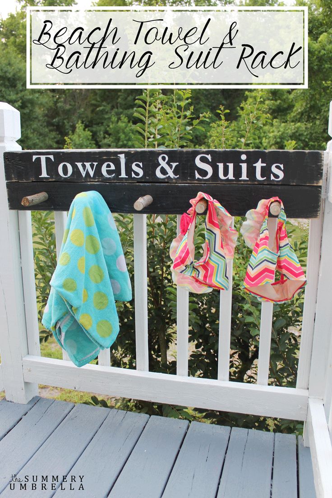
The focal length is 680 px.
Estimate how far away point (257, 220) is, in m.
1.975
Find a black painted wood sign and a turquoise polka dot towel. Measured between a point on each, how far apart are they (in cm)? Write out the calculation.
Black painted wood sign: at (168, 178), depth ≈ 210.1 cm
Turquoise polka dot towel: at (88, 282), depth ≈ 202.0 cm
Offset across the image ≈ 39.8 cm
Depth offset = 210.1 - 202.0 = 8.1 cm
Straight-line distance = √(offset across the image² + depth offset²) = √(39.8² + 8.1²) = 40.6 cm
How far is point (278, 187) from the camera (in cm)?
203.2
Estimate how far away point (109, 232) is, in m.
2.086
